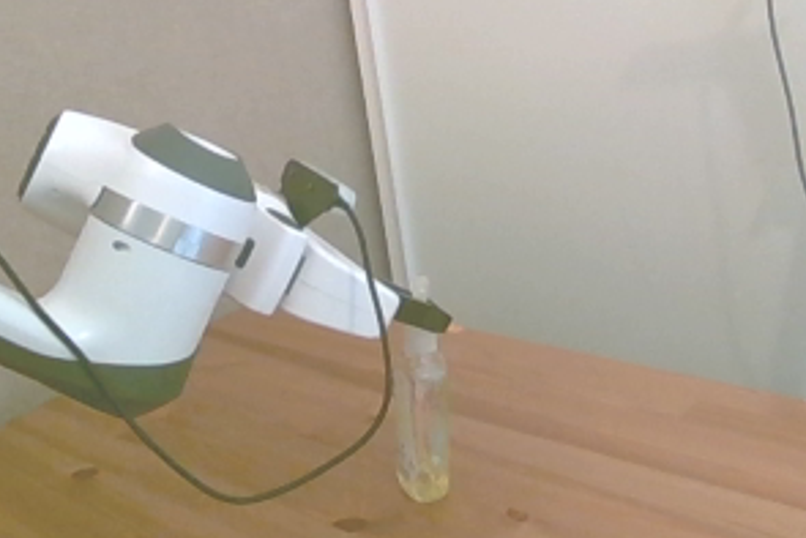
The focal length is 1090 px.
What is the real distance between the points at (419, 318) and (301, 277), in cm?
15.6
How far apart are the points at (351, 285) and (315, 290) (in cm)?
2.5
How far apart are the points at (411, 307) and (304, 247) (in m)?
0.151
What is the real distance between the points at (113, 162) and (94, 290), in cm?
8.1
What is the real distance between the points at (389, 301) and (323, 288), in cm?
5.0
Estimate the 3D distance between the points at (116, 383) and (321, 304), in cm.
15.5
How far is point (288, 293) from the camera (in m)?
0.753
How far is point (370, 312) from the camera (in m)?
0.762
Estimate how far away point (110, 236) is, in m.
0.655
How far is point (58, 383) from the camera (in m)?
0.635
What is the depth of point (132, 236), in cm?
65.4
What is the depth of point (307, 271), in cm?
74.9
